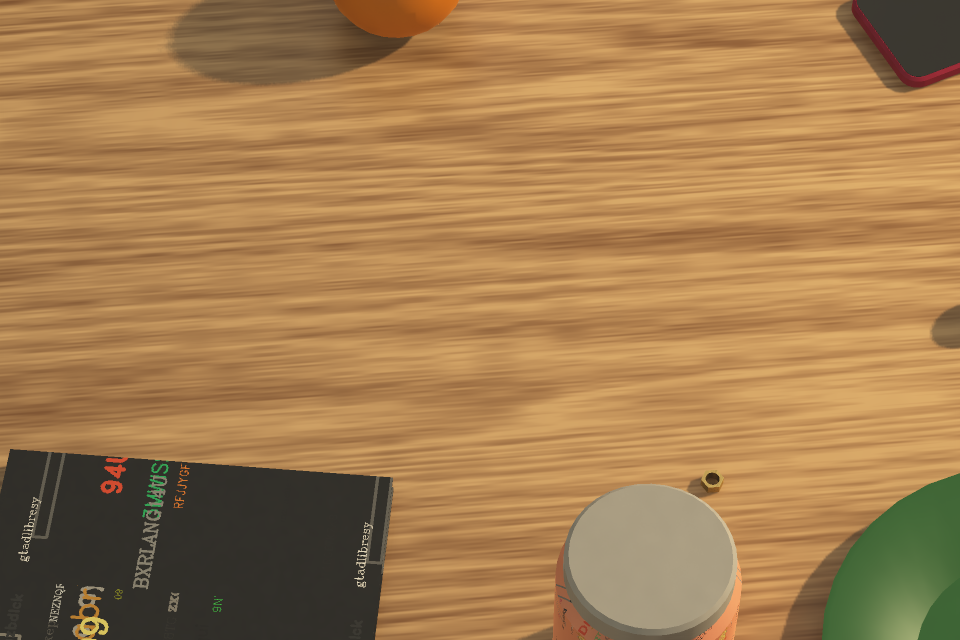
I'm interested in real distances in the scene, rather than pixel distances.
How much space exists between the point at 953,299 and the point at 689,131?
16.8 centimetres

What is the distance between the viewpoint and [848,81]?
1420mm

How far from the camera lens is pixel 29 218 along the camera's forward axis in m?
1.370

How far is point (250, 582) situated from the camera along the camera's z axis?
1237 millimetres

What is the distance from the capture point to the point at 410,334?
1.328 metres

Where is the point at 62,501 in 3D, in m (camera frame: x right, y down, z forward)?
(-0.199, 0.086, 1.262)

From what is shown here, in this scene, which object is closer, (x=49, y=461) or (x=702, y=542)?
(x=702, y=542)

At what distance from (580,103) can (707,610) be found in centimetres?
38.6

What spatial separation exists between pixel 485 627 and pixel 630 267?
219mm

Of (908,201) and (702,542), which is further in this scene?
(908,201)

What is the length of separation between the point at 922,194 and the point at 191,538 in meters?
0.422

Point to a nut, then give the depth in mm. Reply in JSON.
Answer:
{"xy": [712, 475], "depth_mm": 1278}

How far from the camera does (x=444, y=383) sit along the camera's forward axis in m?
1.312

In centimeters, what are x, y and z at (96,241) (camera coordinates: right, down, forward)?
(-19.7, -4.0, 136.2)

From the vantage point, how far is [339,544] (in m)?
1.248

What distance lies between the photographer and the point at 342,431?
129.6cm

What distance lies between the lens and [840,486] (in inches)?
50.28

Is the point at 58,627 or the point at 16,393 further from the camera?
the point at 16,393
